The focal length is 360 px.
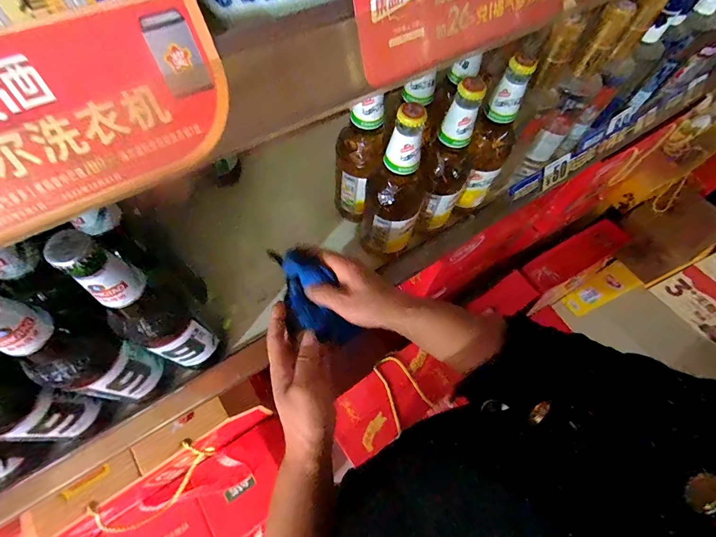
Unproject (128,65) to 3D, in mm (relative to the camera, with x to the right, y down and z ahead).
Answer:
(-87, -77, 135)

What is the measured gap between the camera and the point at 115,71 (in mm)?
134

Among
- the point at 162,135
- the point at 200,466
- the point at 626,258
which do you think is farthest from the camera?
the point at 626,258

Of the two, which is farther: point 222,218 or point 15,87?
point 222,218

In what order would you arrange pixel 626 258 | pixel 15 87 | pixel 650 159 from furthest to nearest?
pixel 626 258, pixel 650 159, pixel 15 87

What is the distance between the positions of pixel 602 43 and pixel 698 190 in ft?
3.18

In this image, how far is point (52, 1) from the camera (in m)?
0.12

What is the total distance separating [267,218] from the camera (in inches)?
21.31

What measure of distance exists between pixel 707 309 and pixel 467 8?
67.98 inches

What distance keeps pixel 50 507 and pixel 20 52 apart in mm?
605

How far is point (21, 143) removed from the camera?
12.9cm

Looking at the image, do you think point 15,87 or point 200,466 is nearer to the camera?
point 15,87

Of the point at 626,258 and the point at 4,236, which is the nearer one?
the point at 4,236

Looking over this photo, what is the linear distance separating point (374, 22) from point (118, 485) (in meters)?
0.63

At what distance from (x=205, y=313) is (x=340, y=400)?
0.34 metres

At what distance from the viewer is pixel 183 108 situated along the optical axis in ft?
0.49

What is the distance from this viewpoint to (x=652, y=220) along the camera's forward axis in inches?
45.02

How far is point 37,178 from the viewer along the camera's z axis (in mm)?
136

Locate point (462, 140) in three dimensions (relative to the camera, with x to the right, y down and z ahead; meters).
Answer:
(0.116, -0.142, 0.394)

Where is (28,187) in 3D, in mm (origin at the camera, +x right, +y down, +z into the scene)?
(-125, -31, 135)

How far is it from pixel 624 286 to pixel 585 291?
13.4 cm

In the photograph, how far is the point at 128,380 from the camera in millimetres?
361

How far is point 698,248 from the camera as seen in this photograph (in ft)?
4.04
